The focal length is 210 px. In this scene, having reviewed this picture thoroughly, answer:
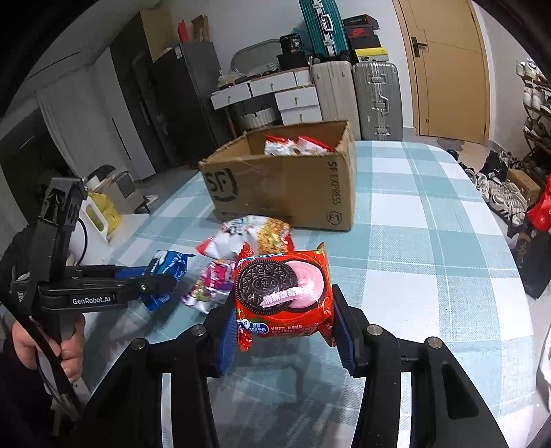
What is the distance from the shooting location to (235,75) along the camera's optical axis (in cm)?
156.9

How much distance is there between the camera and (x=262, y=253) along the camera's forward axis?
20.1cm

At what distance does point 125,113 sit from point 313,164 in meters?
3.233

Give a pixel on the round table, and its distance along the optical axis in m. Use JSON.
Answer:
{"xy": [430, 224], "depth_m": 0.224}

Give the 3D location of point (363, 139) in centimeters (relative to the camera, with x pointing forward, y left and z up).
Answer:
(151.9, -64.5, 81.7)

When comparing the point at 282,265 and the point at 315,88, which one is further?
the point at 315,88

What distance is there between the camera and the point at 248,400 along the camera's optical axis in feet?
0.435

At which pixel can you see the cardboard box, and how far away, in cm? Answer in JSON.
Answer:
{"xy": [286, 186], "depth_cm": 23.4}

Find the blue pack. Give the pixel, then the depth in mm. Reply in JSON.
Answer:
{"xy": [170, 270], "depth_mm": 194}

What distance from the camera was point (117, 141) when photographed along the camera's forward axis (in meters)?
2.200

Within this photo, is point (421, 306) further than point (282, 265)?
Yes

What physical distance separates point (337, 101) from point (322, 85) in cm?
17.3

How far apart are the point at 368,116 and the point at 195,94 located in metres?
1.583

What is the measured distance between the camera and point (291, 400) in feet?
0.421

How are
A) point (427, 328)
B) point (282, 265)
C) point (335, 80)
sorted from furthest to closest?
1. point (335, 80)
2. point (427, 328)
3. point (282, 265)

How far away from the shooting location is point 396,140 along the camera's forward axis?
4.563 feet

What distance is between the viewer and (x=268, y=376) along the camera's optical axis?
147 mm

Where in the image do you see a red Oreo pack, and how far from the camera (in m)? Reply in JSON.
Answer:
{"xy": [282, 293], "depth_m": 0.101}

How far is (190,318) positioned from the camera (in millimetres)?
208

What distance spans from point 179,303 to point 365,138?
1.743m

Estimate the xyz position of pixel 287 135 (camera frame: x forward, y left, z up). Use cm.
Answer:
(34.1, -0.4, 18.1)
